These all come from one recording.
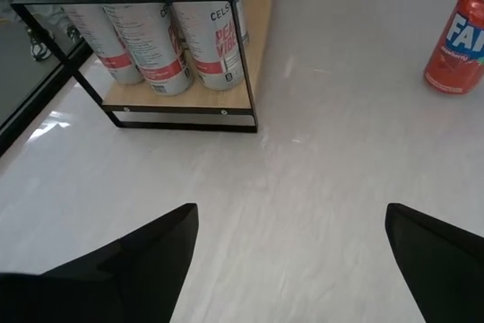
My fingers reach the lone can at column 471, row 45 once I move 21.3 centimetres to the right, 7.0 centimetres up and 23.8 centimetres forward.
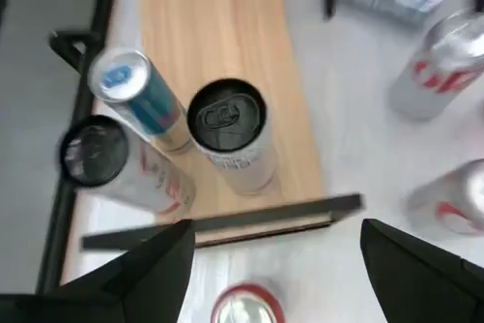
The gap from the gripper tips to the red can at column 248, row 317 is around 16.1 centimetres.
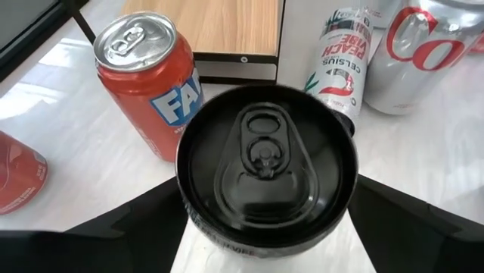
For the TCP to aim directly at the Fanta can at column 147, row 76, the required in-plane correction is 6.5 centimetres to the left and 4.2 centimetres up.
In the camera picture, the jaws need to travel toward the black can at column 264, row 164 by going up.
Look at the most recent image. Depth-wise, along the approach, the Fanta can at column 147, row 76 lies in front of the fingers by 4.6 centimetres.
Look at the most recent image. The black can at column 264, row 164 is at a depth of 7.8 centimetres.
